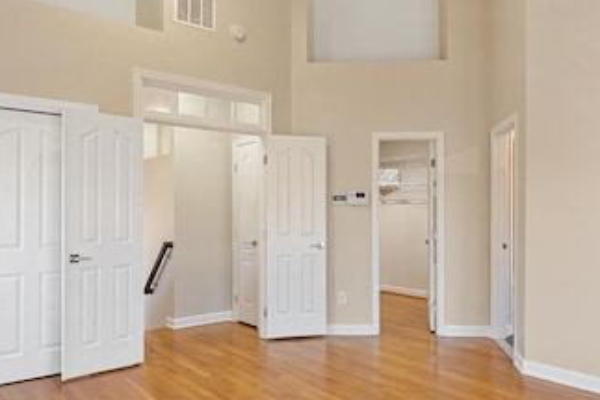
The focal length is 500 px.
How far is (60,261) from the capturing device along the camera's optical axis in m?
4.11

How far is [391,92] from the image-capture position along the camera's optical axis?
17.1ft

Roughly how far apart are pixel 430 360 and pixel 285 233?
6.03 feet

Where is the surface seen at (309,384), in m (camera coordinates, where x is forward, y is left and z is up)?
(3.81, -0.09, -1.37)

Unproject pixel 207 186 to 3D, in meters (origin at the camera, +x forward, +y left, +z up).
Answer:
(5.82, 1.03, 0.16)

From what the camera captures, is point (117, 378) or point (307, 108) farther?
point (307, 108)

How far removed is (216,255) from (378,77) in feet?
8.85

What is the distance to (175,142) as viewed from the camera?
18.2 ft

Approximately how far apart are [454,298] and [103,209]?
3.43m

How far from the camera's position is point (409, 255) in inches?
298

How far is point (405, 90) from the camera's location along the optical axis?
5188 millimetres

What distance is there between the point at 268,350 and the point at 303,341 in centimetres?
45

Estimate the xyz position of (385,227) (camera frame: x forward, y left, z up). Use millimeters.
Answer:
(7994, -1399, -434)

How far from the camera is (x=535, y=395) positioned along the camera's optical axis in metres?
3.52

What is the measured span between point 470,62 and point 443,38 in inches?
18.0

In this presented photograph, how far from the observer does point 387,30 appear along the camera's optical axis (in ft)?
18.4

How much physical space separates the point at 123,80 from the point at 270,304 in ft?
8.14

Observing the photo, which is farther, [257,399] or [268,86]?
[268,86]

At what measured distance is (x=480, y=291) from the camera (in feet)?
16.6

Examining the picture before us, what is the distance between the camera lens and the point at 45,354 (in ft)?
13.4

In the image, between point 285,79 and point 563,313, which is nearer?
point 563,313
